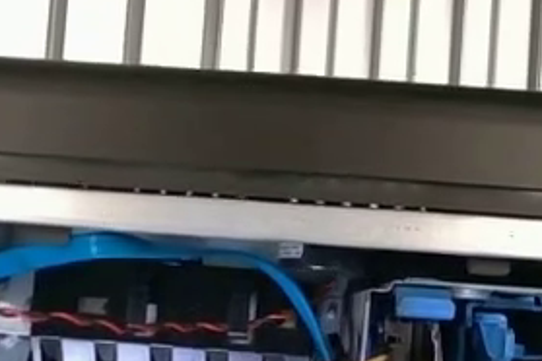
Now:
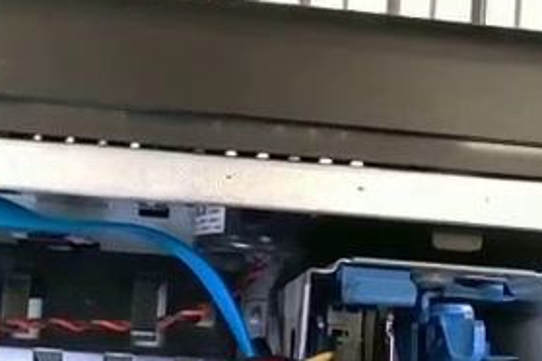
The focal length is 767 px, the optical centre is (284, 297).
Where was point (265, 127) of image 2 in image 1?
[331, 181]
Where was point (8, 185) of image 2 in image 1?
[137, 229]
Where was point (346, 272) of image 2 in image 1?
[399, 291]
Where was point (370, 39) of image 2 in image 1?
[415, 107]
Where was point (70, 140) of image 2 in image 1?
[182, 194]
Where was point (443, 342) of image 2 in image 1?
[483, 344]
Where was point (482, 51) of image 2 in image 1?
[509, 114]
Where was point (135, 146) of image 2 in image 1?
[231, 197]
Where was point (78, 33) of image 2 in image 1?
[191, 112]
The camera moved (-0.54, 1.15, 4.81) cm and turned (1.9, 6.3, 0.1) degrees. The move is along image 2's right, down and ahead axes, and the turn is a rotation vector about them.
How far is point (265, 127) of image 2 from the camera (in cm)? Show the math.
Same point in image 1: (331, 181)
Lens distortion: small
Corrected for the turn = (331, 181) rotated by (-1.9, -6.3, -0.1) degrees = (246, 207)
Disparity in y = 207 - 127 = 80 px
Pixels from centre = 207 - 297 = -90 px
Depth = (focal length * move down - pixels from centre * move ahead) / disparity = (767 * 1.15 - (-90) * 4.81) / 80 = (882.05 - (-432.9)) / 80 = 1314.95 / 80 = 16.4 cm
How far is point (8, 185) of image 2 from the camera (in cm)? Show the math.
Same point in image 1: (137, 229)
Lens distortion: small
Corrected for the turn = (137, 229) rotated by (-1.9, -6.3, -0.1) degrees = (48, 253)
Disparity in y = 253 - 185 = 68 px
Pixels from centre = 253 - 297 = -44 px
Depth = (focal length * move down - pixels from centre * move ahead) / disparity = (767 * 1.15 - (-44) * 4.81) / 68 = (882.05 - (-211.64)) / 68 = 1093.69 / 68 = 16.1 cm
